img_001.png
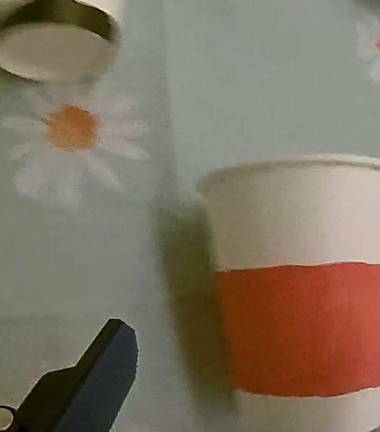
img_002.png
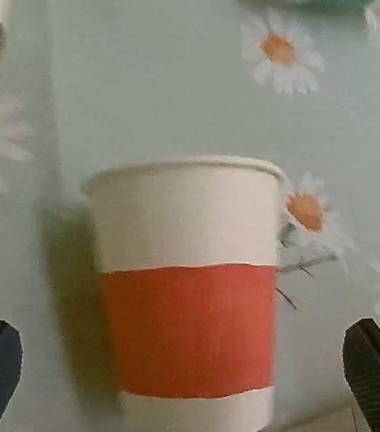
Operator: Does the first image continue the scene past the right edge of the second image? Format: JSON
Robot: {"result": "no"}
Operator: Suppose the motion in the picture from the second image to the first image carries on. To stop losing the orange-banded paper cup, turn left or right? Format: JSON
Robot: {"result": "right"}
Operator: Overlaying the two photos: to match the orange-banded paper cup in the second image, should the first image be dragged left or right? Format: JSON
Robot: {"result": "left"}
